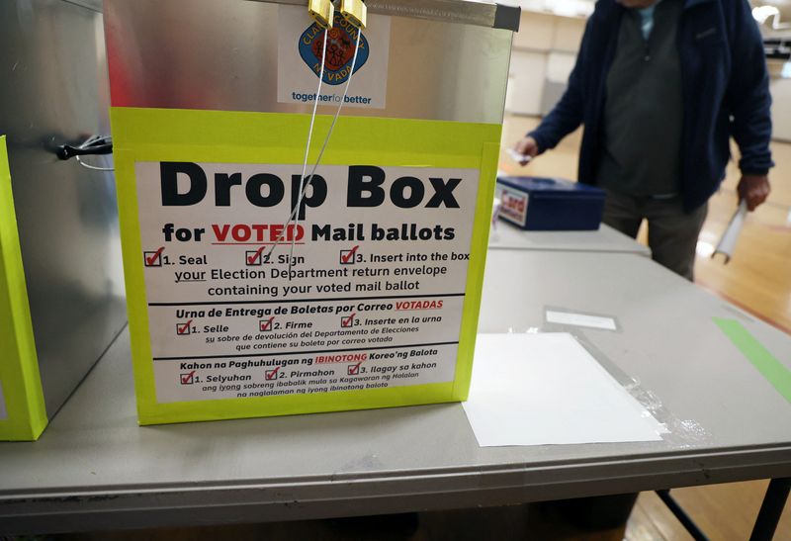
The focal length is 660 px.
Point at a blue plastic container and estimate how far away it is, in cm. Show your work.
Location: (550, 204)
Opposite edges: (497, 196), (603, 210)
Apparent span = sqrt((603 - 497)**2 + (210 - 196)**2) = 107 px
True span ~ 22.6 cm
Depth = focal length * true span / apparent span = 660 * 22.6 / 107 = 139.4 cm
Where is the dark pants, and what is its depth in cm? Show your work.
Location: (660, 227)
Opposite edges: (607, 196), (694, 248)
Apparent span = sqrt((694 - 607)**2 + (248 - 196)**2) = 101 px
True span ~ 27.0 cm
Depth = focal length * true span / apparent span = 660 * 27.0 / 101 = 176.4 cm
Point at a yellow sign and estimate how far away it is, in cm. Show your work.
Location: (299, 262)
Opposite edges: (127, 265), (483, 256)
Apparent span = sqrt((483 - 127)**2 + (265 - 256)**2) = 356 px
True span ~ 36.0 cm
Depth = focal length * true span / apparent span = 660 * 36.0 / 356 = 66.7 cm
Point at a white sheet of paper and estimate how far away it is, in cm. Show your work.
Location: (550, 396)
Opposite edges: (473, 376), (662, 425)
Apparent span = sqrt((662 - 473)**2 + (425 - 376)**2) = 195 px
True span ~ 22.7 cm
Depth = focal length * true span / apparent span = 660 * 22.7 / 195 = 76.8 cm
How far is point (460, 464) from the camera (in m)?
0.668
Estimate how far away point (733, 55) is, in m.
1.567
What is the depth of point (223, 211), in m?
0.639
